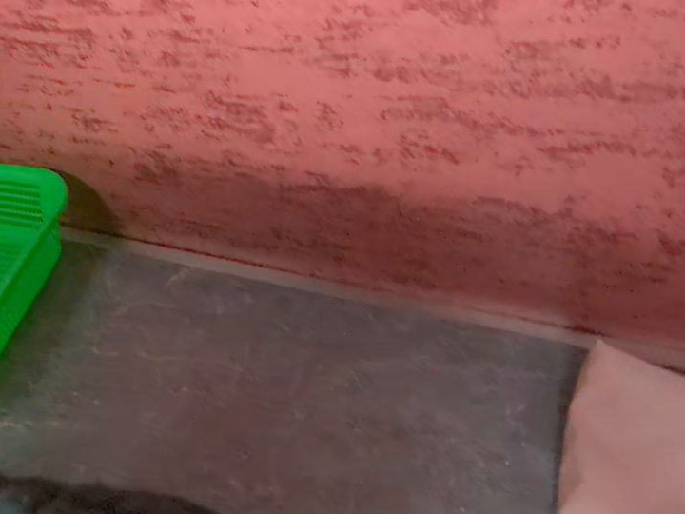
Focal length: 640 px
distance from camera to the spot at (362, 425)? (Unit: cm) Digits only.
65.6
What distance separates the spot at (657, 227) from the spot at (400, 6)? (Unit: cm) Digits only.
29.8
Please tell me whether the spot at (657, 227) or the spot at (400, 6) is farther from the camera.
spot at (657, 227)
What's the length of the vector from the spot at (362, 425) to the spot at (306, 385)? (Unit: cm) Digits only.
6.8
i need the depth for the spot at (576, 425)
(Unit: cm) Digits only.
63.3
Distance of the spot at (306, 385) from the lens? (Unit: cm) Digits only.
68.4
